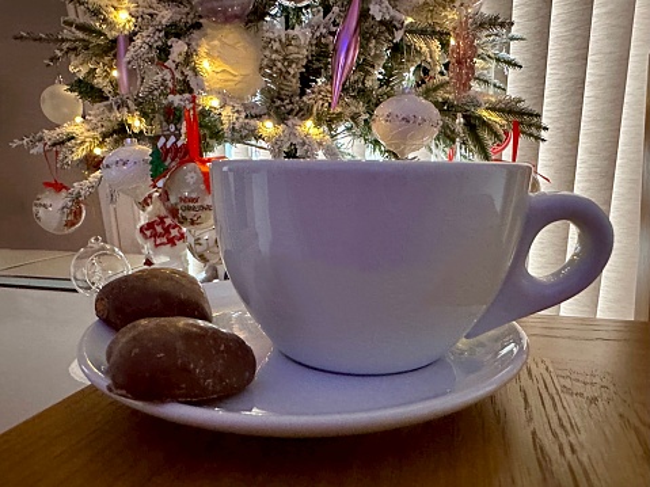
1. Distance of the large white cup at (x=391, y=255) from the lens?
28.7 centimetres.
2. distance from the white saucer at (x=330, y=392) to the large white cup at (x=391, y=255)?
Roughly 5.5 centimetres in a straight line.
3. How far into the scene is the white saucer at (x=330, y=392), counting from the camera?
It's 29.6 centimetres away.
4. Which is nearer to us in this shot, point (x=419, y=366) or point (x=37, y=396)?
Point (x=419, y=366), it seems.
5. Point (x=316, y=231): more than 10 centimetres from the lens or not? Yes or no?
yes
6. In this picture, how far from the camera is point (x=445, y=227)?
Estimated at 28.7 centimetres.
